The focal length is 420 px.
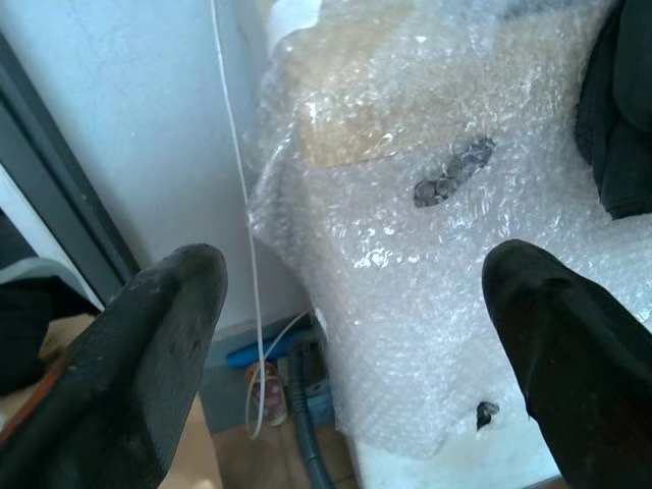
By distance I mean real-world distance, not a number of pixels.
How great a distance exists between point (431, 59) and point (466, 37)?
23 millimetres

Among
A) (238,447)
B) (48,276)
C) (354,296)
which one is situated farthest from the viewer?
(238,447)

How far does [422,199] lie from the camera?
9.86 inches

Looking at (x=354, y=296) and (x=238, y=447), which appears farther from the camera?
(x=238, y=447)

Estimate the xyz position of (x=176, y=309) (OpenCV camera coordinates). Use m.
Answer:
(-0.027, 0.011, 0.071)

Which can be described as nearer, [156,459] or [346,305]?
[156,459]

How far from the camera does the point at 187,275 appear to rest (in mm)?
79

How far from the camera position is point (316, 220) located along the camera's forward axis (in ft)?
0.82

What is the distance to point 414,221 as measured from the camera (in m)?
0.26

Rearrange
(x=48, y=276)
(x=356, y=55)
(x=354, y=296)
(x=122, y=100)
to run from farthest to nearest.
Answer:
(x=122, y=100) → (x=48, y=276) → (x=354, y=296) → (x=356, y=55)

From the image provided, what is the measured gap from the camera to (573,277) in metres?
0.08

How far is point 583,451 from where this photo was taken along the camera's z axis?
68mm

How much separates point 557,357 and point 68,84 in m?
0.76

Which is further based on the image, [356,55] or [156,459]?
[356,55]

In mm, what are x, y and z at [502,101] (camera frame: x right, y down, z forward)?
(96, -80, 231)

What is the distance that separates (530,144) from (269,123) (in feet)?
0.50

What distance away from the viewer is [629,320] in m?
0.07

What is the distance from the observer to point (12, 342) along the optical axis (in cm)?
27.0

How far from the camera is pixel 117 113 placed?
67.3 centimetres

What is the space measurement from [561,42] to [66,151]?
2.428 feet

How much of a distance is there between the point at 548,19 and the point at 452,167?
93 millimetres

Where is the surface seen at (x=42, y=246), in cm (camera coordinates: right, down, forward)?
(-55.2, 0.3, 78.6)

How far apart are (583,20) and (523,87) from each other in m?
0.05
